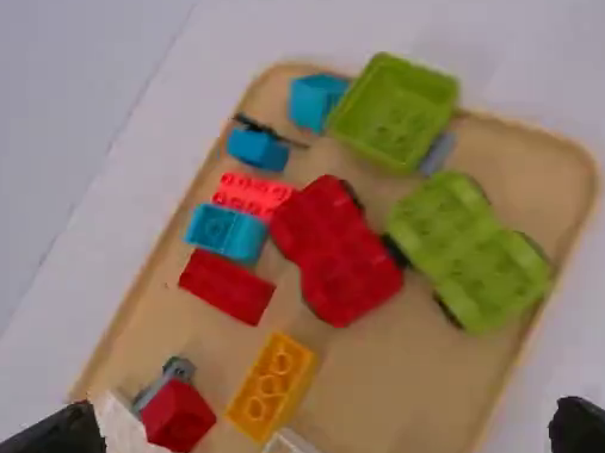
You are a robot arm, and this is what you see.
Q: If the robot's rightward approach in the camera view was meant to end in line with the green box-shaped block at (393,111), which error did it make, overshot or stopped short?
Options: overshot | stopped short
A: stopped short
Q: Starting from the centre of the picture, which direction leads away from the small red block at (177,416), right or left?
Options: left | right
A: right
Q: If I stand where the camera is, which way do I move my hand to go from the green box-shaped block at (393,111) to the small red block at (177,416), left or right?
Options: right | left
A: left
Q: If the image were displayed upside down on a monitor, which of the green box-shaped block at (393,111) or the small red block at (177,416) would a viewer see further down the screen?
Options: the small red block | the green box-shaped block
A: the green box-shaped block
